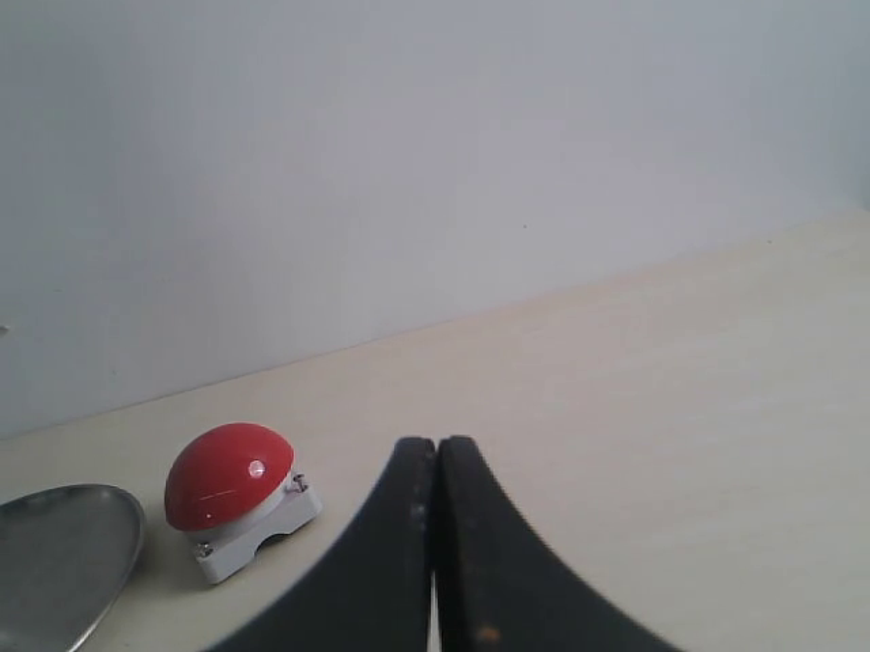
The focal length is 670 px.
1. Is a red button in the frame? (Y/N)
Y.
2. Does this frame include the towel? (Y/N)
N.
